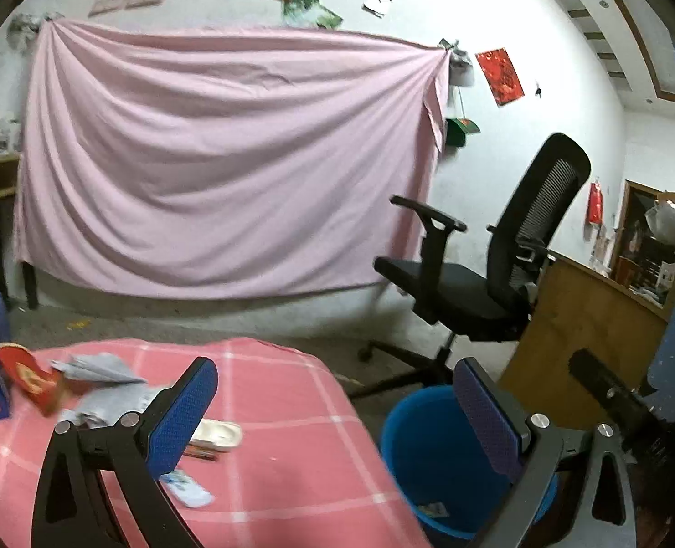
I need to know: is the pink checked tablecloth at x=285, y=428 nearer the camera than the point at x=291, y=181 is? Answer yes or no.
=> yes
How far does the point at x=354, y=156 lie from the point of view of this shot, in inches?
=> It's 39 in away.
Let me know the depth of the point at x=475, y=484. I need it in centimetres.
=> It's roughly 35 cm from the lens.
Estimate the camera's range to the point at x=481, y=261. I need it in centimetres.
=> Estimated at 141 cm.
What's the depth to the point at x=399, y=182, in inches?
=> About 43 in.
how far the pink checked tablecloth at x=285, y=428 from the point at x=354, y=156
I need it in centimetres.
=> The distance is about 96 cm.
